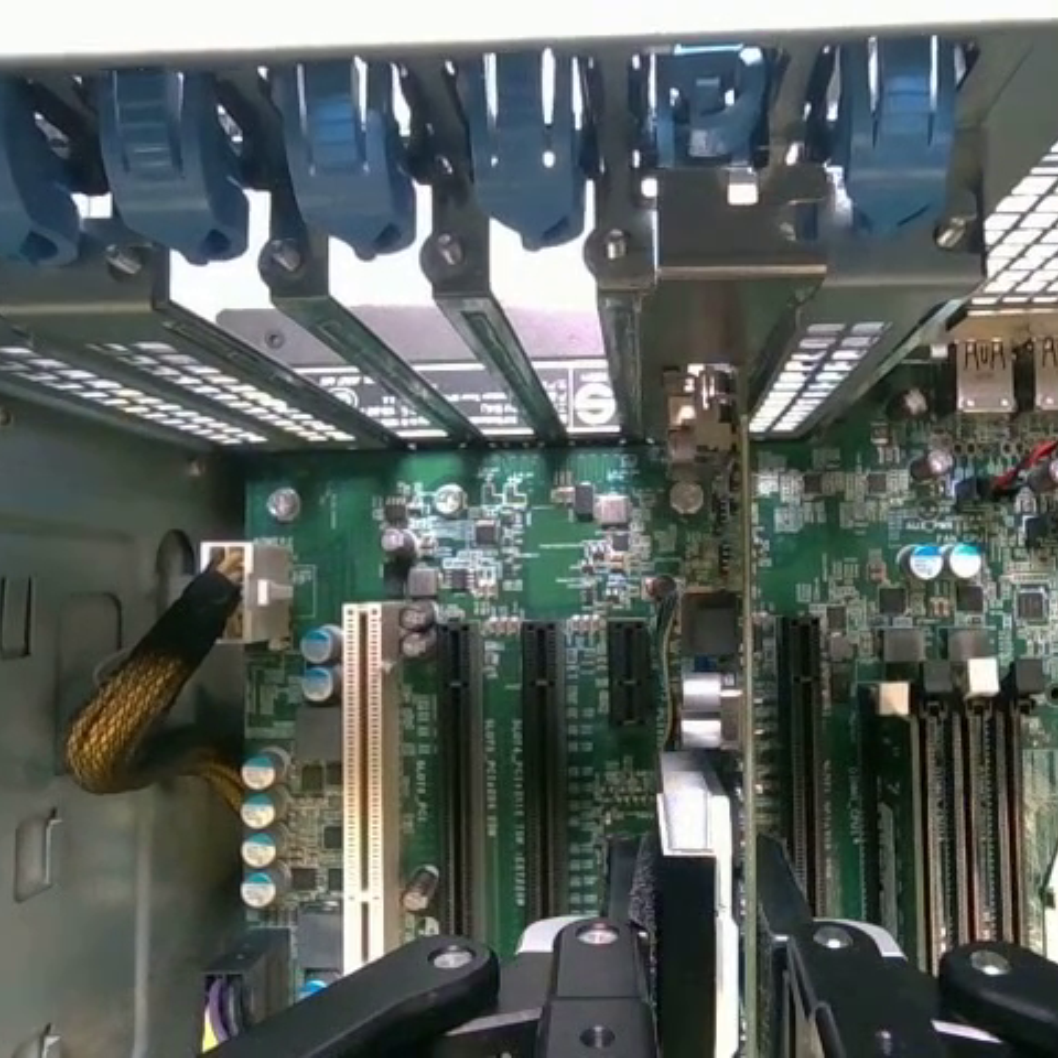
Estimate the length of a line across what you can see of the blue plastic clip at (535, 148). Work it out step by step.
Actual size ≈ 1.2 cm
Edges: (472, 153), (579, 145)
Size in pixels = sqrt((579 - 472)^2 + (153 - 145)^2) = 107 px
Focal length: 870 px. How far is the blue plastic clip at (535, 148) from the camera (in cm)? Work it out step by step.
Distance from the camera = focal length * actual size / size in pixels = 870 * 1.2 / 107 = 9.8 cm
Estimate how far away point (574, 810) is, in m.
0.211
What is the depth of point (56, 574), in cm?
16.0
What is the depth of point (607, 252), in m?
0.106
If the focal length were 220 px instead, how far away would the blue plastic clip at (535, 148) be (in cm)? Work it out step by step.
Distance from the camera = focal length * actual size / size in pixels = 220 * 1.2 / 107 = 2.5 cm
